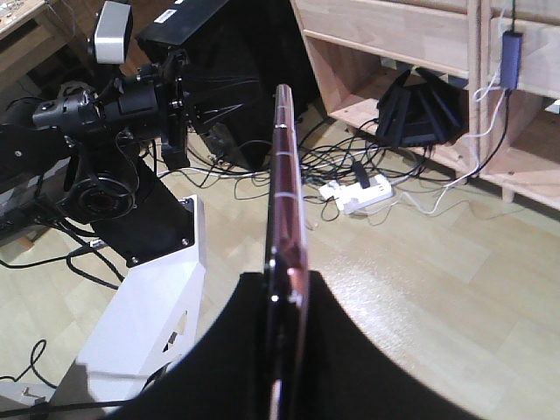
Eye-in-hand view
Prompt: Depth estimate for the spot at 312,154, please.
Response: 71.4 in

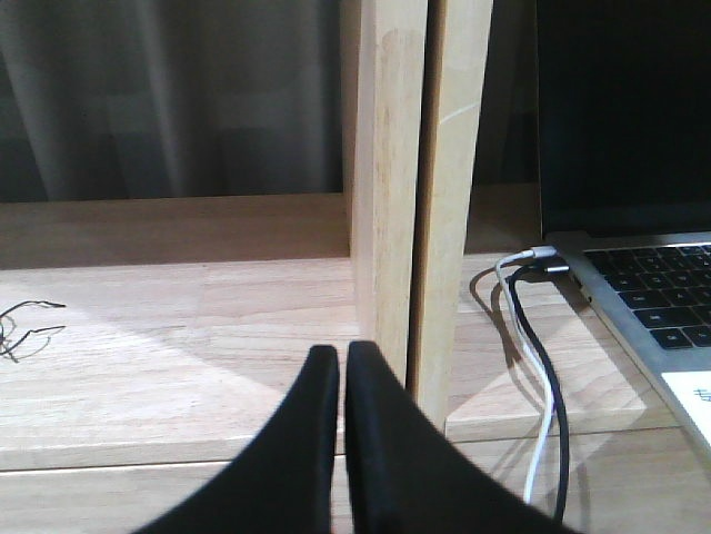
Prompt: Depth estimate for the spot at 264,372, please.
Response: 13.0 in

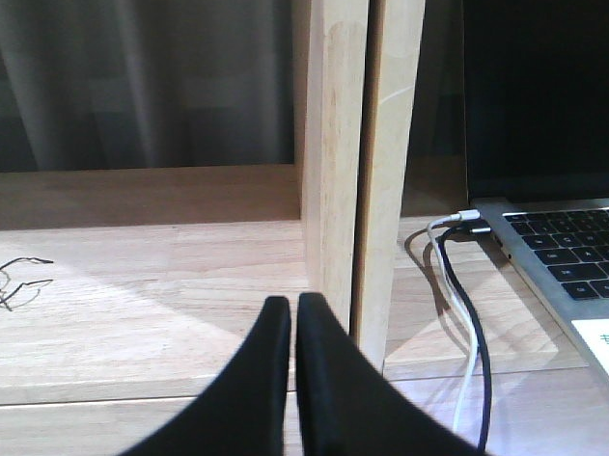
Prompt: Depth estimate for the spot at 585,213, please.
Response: 16.8 in

